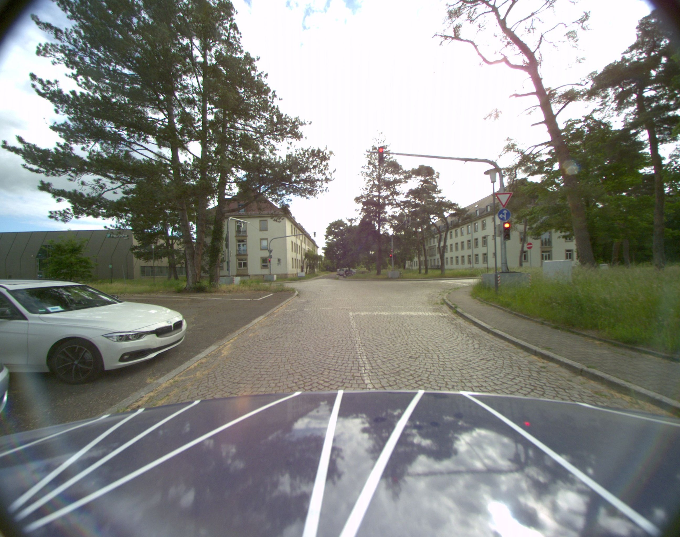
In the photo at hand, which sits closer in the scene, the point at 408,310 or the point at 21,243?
the point at 408,310

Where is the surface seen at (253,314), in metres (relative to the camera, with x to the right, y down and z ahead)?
(-3.41, 1.70, 9.28)

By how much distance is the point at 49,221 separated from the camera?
12.4 meters

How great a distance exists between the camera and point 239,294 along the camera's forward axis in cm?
1603

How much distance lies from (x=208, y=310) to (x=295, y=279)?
3127 cm

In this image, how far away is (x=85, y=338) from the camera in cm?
343

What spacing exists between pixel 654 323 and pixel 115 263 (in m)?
62.3

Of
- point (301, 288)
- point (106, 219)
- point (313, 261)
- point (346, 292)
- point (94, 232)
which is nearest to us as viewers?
point (106, 219)

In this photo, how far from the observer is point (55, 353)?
3.37 m

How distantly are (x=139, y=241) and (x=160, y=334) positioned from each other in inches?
1839

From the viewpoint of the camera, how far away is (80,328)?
3573 mm

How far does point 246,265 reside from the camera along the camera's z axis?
49951mm

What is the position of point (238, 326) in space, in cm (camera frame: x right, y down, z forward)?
(-321, 174, 748)

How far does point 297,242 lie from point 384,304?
4670 centimetres

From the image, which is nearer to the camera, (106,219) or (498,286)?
(498,286)

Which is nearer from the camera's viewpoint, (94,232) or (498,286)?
(498,286)

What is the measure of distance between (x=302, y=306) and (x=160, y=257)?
33.9 m

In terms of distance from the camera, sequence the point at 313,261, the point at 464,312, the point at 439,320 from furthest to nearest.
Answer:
the point at 313,261 → the point at 464,312 → the point at 439,320

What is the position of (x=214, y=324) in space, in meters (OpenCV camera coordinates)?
(-4.05, 1.71, 7.64)

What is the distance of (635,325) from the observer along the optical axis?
450 centimetres

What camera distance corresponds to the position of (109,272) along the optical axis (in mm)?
44321

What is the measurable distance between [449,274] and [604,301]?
2774 cm

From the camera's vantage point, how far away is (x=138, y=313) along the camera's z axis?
4708 millimetres
